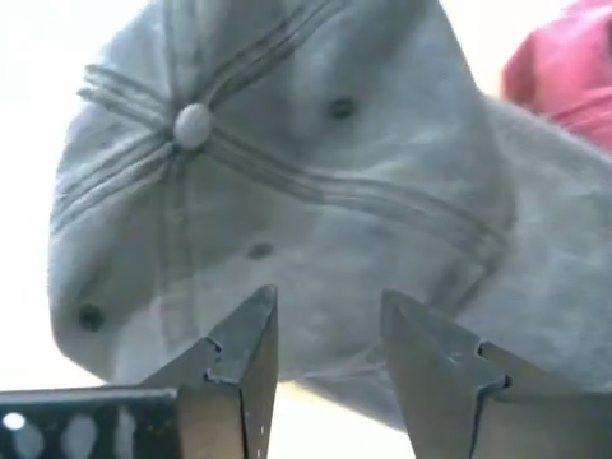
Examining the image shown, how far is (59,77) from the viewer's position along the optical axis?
23.5cm

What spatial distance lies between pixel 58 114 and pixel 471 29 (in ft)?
0.900

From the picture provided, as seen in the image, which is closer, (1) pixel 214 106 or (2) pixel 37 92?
(1) pixel 214 106

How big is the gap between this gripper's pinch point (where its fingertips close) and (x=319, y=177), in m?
0.057

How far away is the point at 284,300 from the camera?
0.492 ft

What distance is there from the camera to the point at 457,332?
0.263 ft

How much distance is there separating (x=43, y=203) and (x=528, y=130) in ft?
0.789

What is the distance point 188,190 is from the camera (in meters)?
0.137

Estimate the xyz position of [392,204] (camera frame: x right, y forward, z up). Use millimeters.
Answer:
(31, 151, 9)

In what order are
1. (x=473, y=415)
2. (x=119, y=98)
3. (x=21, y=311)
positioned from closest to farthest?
(x=473, y=415), (x=119, y=98), (x=21, y=311)

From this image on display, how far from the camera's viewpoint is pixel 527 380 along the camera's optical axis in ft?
0.206

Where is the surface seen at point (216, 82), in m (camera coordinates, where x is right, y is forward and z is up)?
(-0.029, 0.133, 0.047)

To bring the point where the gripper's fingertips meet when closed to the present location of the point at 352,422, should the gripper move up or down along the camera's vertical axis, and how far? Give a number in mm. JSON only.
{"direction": "down", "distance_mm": 81}

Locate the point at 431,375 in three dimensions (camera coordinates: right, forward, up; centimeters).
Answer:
(2.3, 7.7, -2.7)

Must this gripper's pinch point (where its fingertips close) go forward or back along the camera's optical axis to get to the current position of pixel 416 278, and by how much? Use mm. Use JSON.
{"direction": "forward", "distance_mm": 46}

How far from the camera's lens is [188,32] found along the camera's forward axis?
12.8 centimetres

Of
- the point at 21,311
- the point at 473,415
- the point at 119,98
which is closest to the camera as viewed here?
the point at 473,415

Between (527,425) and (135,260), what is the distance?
0.396 feet

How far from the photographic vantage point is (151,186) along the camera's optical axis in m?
0.133

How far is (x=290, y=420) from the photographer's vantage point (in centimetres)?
21.0

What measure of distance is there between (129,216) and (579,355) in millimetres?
187

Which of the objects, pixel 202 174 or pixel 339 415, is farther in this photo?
pixel 339 415

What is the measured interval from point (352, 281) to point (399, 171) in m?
0.044

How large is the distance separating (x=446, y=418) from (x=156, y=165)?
4.28 inches

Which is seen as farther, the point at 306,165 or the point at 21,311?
the point at 21,311

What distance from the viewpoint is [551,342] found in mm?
173

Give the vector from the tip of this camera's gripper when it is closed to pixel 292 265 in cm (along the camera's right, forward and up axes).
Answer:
(-1.3, 4.1, 0.7)
